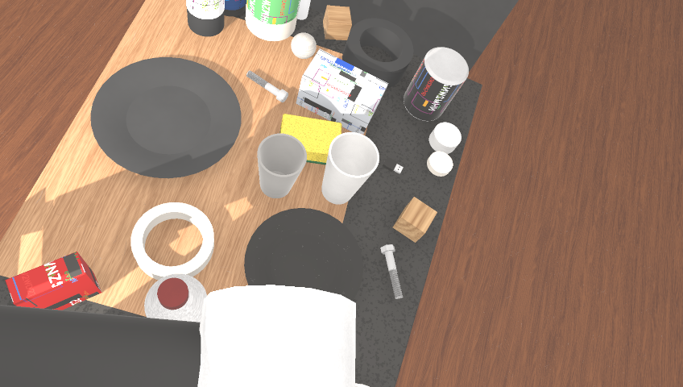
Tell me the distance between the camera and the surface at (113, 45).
roughly 189.3 centimetres

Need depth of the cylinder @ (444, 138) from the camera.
roughly 83.4 centimetres

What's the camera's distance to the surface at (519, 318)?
roughly 178.0 centimetres

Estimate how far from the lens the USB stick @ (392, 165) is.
roughly 80.8 centimetres

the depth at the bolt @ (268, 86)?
roughly 81.1 centimetres

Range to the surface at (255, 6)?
roughly 81.1 centimetres

